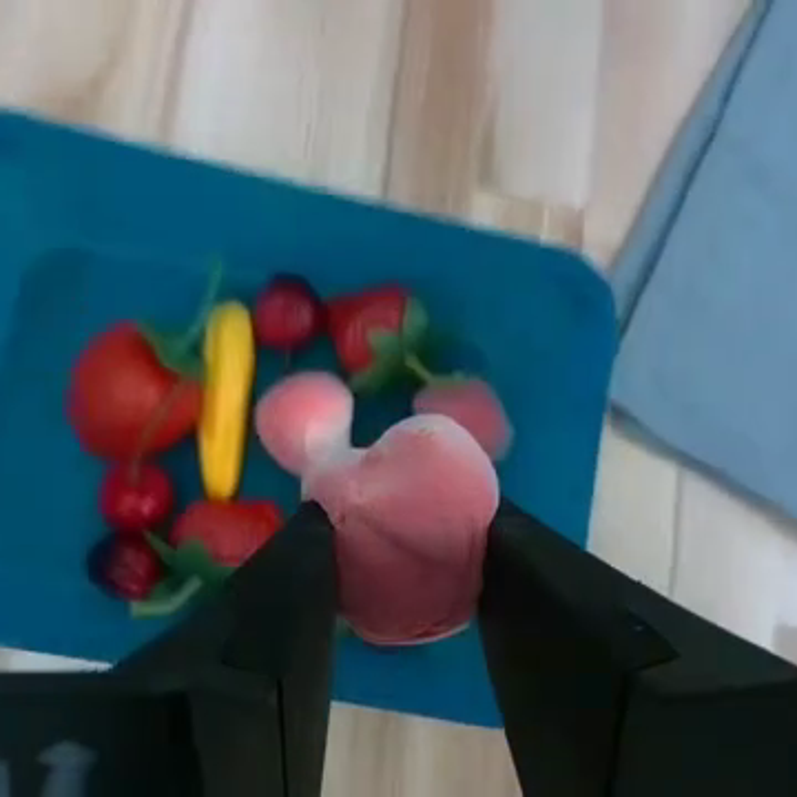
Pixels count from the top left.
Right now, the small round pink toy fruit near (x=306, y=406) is 10.6 cm from the gripper tips.
